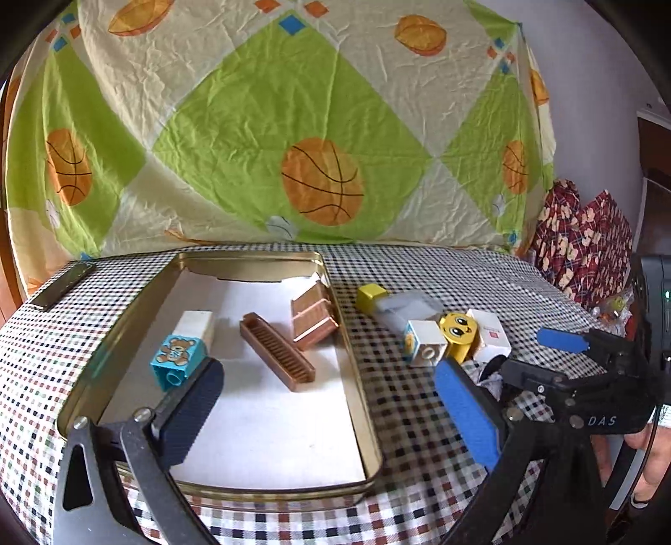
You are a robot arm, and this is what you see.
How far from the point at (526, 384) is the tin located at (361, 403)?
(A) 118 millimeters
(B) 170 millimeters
A

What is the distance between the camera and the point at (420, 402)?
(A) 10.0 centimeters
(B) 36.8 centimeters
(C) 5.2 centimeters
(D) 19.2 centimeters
D

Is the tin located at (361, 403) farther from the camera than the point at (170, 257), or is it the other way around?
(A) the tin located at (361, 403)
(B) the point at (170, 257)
B

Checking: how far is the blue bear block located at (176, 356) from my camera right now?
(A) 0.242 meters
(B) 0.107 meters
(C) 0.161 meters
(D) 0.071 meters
C

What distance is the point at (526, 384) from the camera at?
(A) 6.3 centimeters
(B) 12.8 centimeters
B

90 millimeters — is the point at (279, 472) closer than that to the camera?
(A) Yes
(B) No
B

